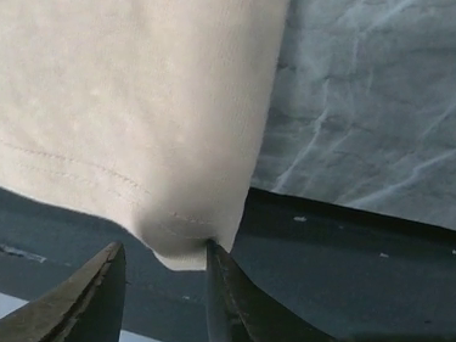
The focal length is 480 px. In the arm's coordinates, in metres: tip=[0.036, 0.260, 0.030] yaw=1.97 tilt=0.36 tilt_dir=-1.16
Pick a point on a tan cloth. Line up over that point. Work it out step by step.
Tan cloth: at (72, 56)
Spot straight below the gripper: (169, 246)
Offset right in the image ~ -0.031 m
Offset up in the image ~ 0.055 m
Image right, in the arm's axes = (cos(yaw), sin(yaw)) = (cos(1.97), sin(1.97)) = (-0.389, 0.921)
Image up, in the arm's axes = (-sin(yaw), cos(yaw)) = (-0.921, -0.389)
Move = offset right * image right + offset up * image up = -0.031 * (-0.389, 0.921) + 0.055 * (-0.921, -0.389) = (-0.039, -0.050) m
Goal = tip + move = (0.036, 0.260) + (-0.039, -0.050) = (-0.003, 0.210) m
Distance to move = sqrt((-0.039)**2 + (-0.050)**2) = 0.063 m
Lined up before moving (within 0.02 m)? 0.063 >= 0.02, so no
